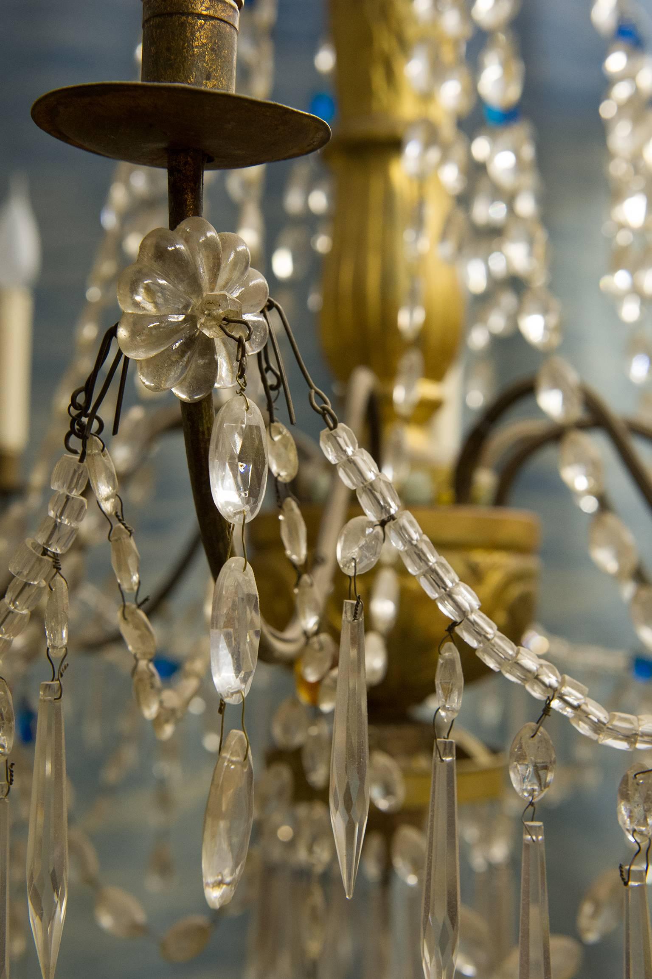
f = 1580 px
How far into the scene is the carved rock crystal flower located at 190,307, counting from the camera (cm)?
39.0 centimetres, roughly.
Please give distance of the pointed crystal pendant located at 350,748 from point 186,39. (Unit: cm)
About 18.2 centimetres, straight-line.
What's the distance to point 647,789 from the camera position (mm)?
That's 430 millimetres.
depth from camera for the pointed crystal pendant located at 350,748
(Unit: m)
Maybe 0.406 metres.
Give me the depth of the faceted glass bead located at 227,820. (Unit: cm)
Maybe 39.1 centimetres.
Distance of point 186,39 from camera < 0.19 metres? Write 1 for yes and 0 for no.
0
